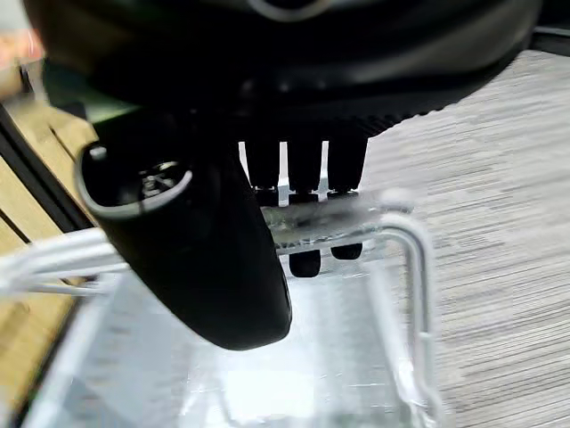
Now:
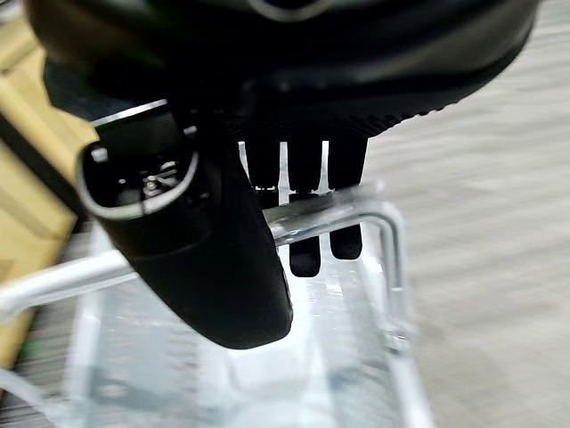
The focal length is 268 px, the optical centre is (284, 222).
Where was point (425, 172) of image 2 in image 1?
[433, 223]
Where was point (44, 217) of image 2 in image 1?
hidden
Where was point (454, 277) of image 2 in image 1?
[476, 330]
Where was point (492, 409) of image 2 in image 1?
out of view
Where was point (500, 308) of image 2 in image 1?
[528, 363]
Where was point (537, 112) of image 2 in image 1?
[532, 171]
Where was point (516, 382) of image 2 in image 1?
out of view
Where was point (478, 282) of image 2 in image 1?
[502, 335]
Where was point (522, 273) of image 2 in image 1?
[544, 326]
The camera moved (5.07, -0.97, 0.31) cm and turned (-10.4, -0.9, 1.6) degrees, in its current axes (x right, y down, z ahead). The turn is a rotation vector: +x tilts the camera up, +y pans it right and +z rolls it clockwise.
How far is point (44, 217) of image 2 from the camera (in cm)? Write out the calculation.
Match in image 1: hidden, so can't triangulate
Depth ~ 74.2 cm
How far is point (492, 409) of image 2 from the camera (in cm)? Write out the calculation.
Match in image 1: out of view, so can't triangulate
Depth ~ 46.7 cm
